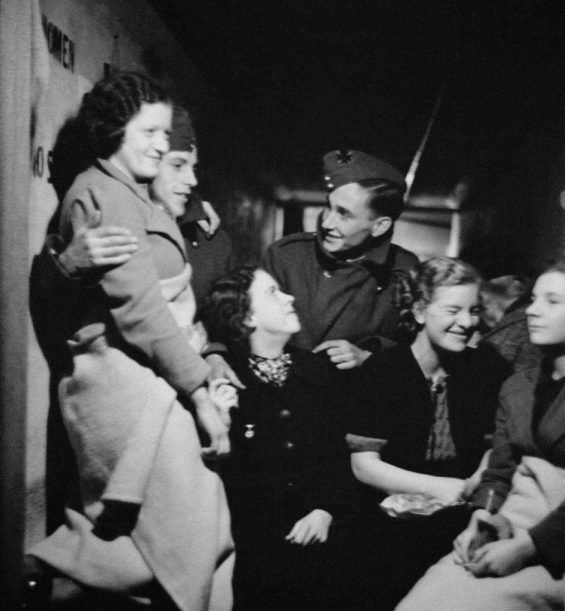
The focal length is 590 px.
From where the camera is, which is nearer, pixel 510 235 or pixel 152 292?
pixel 152 292

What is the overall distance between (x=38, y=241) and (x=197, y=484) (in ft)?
2.66

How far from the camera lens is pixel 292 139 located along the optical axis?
1891 mm

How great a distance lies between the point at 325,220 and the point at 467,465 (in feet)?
2.64

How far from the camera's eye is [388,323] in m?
1.75

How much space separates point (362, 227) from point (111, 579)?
1176mm

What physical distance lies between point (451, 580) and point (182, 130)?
57.2 inches

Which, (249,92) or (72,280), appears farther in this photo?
(249,92)

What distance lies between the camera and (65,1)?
164cm

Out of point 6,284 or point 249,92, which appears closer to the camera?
point 6,284

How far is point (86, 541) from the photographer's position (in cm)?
157

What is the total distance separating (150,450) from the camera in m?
1.52

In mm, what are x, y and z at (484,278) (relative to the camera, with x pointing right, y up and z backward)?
(590, 79, -1729)

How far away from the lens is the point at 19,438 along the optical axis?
1534 millimetres

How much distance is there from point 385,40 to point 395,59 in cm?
6

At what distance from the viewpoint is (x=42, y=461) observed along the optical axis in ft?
5.65

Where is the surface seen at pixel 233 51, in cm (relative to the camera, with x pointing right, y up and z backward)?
(-15, 81, -188)

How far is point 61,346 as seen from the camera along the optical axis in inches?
68.3

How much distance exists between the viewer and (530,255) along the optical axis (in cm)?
174

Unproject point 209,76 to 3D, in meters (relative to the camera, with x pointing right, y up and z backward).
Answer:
(-0.24, 0.75, -1.93)

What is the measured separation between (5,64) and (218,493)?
1239 millimetres
